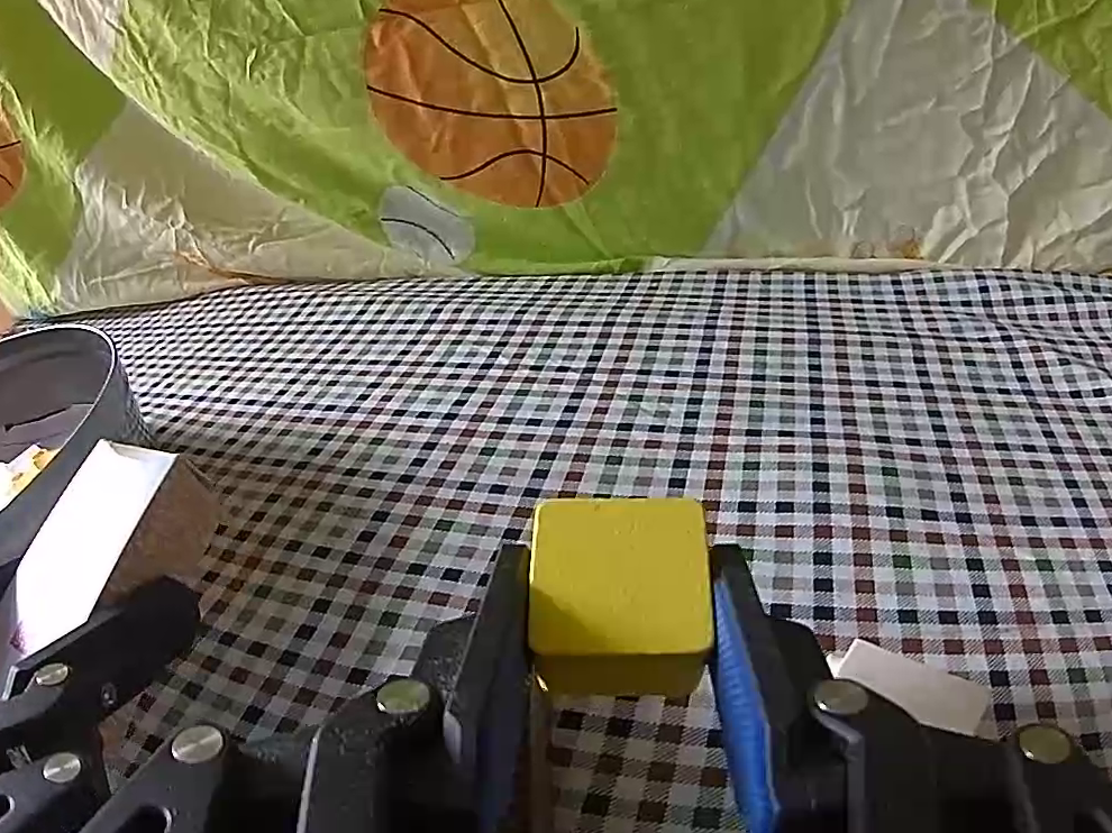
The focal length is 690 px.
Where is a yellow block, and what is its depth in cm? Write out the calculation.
Position in the image: (621, 594)
Opposite edges: (530, 597), (709, 597)
Apparent span = 709 - 530 = 179 px
Real span: about 2.8 cm
Depth = focal length * real span / apparent span = 690 * 2.8 / 179 = 10.8 cm
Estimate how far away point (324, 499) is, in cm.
26.6
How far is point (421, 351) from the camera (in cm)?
37.8
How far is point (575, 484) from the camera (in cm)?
26.7
